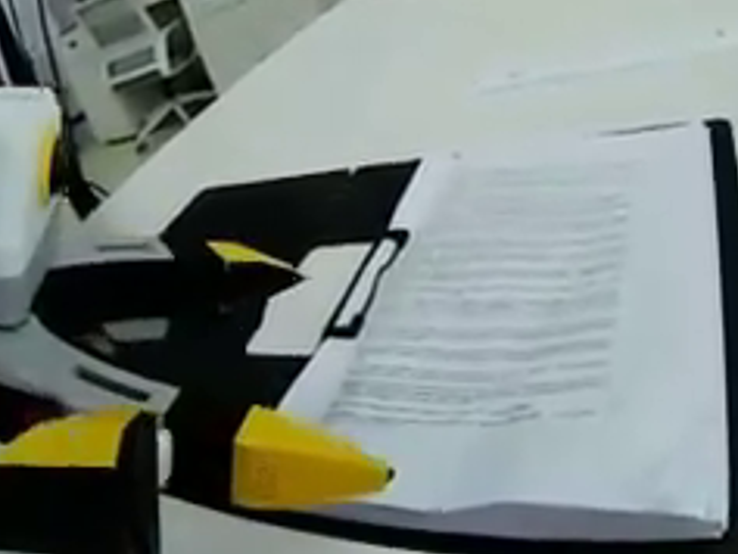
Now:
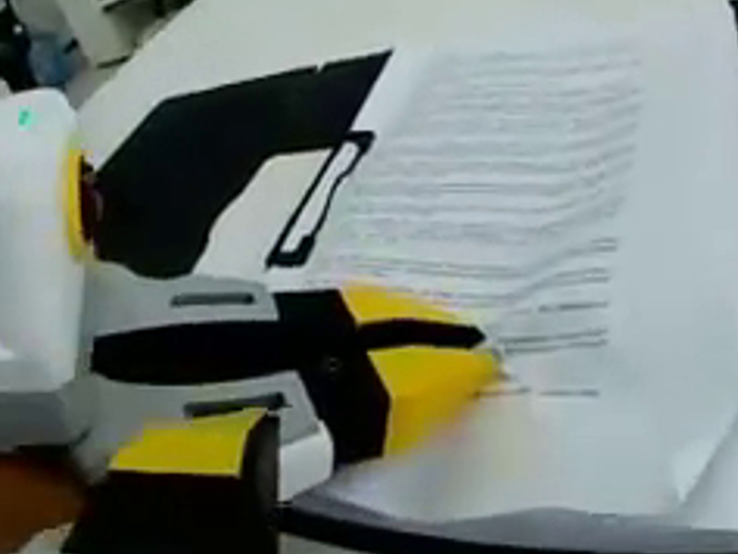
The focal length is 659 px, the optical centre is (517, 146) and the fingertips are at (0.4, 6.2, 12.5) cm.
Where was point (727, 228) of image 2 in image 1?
[695, 309]
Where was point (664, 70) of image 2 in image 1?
[650, 183]
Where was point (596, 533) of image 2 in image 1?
[592, 524]
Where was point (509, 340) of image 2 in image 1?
[529, 386]
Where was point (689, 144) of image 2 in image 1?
[668, 245]
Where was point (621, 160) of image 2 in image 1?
[615, 257]
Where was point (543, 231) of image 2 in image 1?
[553, 306]
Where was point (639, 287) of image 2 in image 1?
[630, 352]
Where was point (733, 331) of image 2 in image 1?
[696, 383]
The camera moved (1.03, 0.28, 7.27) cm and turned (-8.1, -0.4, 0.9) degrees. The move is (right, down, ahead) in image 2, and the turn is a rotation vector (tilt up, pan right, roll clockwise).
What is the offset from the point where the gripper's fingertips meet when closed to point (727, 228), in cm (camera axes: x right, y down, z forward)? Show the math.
In image 1: (695, 309)
Lens distortion: too large to triangulate
Estimated depth: about 22.2 cm
Right of the camera: about 7.4 cm
Down from the camera: about 2.9 cm
Offset = (right, down, depth) - fingertips = (7.4, 2.9, 22.2) - (0.4, 6.2, 12.5) = (7.0, -3.3, 9.7) cm
If I closed now, would that point be between the fingertips? no
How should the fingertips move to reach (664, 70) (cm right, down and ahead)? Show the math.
In image 1: (650, 183)
Lens distortion: too large to triangulate
Estimated depth: about 31.8 cm
Right of the camera: about 7.3 cm
Down from the camera: about -3.8 cm
Offset = (right, down, depth) - fingertips = (7.3, -3.8, 31.8) - (0.4, 6.2, 12.5) = (6.9, -10.0, 19.3) cm
If I closed now, would that point be between the fingertips? no
